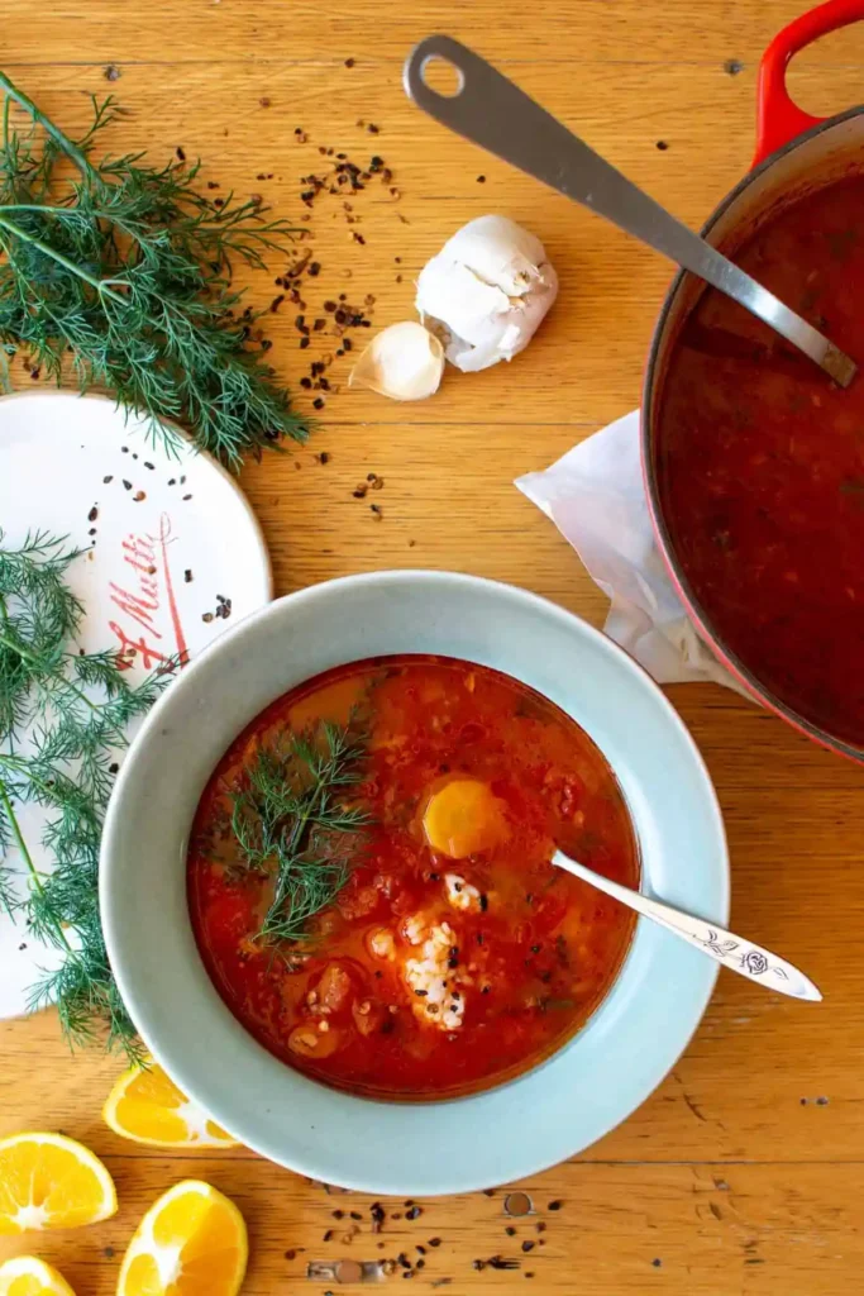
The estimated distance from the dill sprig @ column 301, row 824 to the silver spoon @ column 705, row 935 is six inches.
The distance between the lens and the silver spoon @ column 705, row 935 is twenty-one inches.
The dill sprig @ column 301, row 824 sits twenty-two inches from the camera.
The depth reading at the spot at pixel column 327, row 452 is twenty-four inches.
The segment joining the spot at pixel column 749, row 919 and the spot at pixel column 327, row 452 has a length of nine inches.
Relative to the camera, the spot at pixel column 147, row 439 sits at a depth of twenty-four inches.
